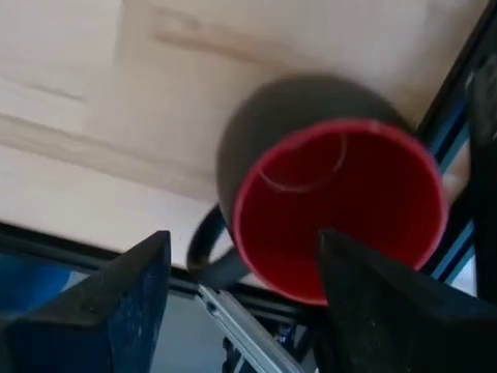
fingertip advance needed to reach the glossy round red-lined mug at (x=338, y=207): 5 inches
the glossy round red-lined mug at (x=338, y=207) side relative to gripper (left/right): Right
